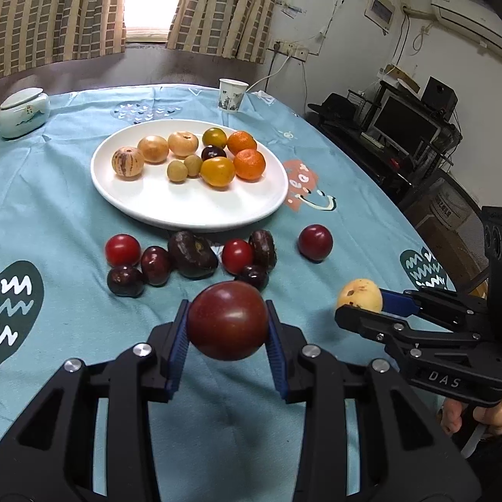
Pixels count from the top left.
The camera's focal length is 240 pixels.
Should the photographer's focus distance for the tan fruit at (128,159) be set nearer or farther compared with that for the paper cup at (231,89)?
nearer
If you slide a card upward over the picture from the bottom, which of the big dark red fruit at (229,316) or the paper cup disappears sooner?
the big dark red fruit
Tapping the white plate at (156,201) on its right edge sends it which way, toward the centre or away from the centre of the image?
away from the centre
If a pointer moved straight across the picture from right to left, would it pass the tan fruit at (128,159) before the big dark red fruit at (229,316)?
no
To swap the paper cup and the tan fruit at (128,159), which way should someone at the camera slide the tan fruit at (128,159), left or right?
right
A robot ignoring depth compares the image sizes of the paper cup and the big dark red fruit at (229,316). Would it overestimate or underestimate the true size of the big dark red fruit at (229,316) relative to the paper cup?
overestimate
